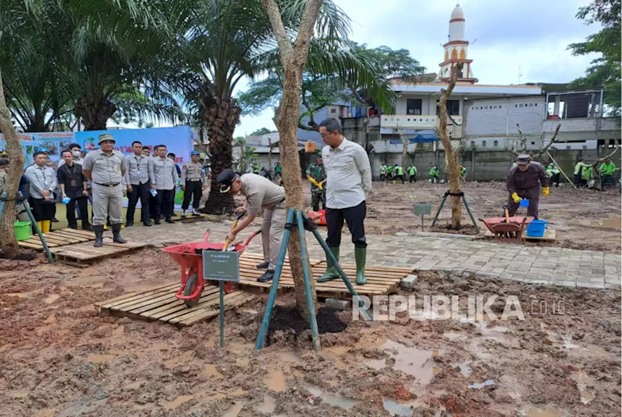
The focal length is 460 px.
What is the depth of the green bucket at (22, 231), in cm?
710.9
